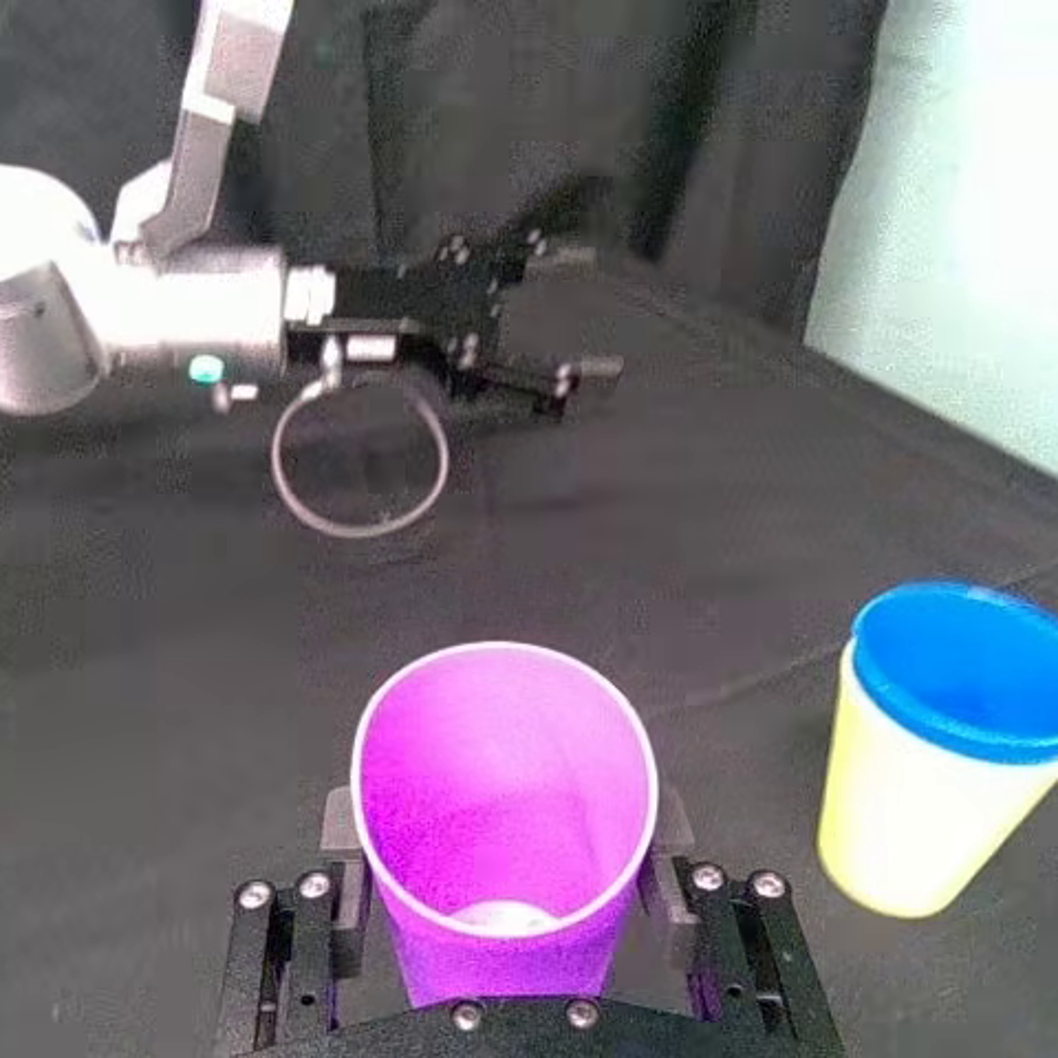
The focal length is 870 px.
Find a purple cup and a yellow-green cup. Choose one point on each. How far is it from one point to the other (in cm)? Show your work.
Purple cup: pixel (505, 781), depth ≈ 19.2 cm
Yellow-green cup: pixel (975, 695), depth ≈ 27.1 cm
Difference in the image plane ≈ 15.3 cm
Depth difference = 27.1 - 19.2 = 7.9 cm
Straight-line distance = sqrt(difference in the image plane^2 + depth difference^2) = sqrt(15.3^2 + 7.9^2) = 17.2 cm
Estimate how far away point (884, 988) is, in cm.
26.0
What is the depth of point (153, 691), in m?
0.372
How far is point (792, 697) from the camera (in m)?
0.357
